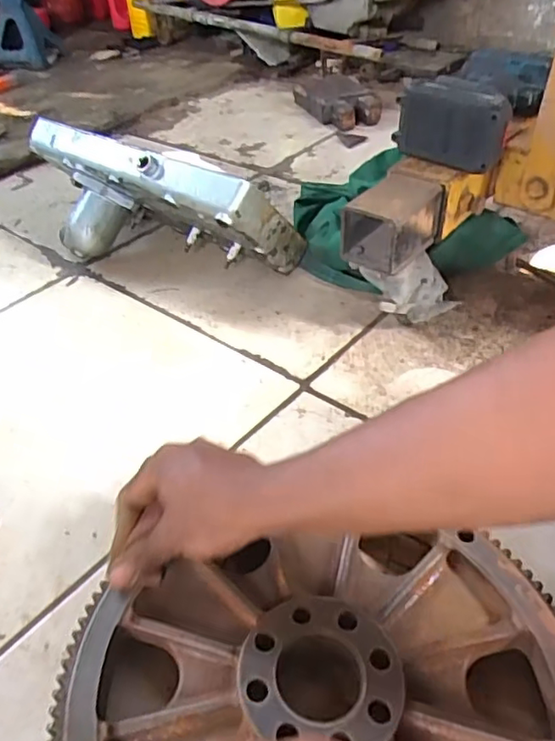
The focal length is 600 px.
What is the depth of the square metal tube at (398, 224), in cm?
63.0
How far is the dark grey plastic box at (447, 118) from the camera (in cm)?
62.6
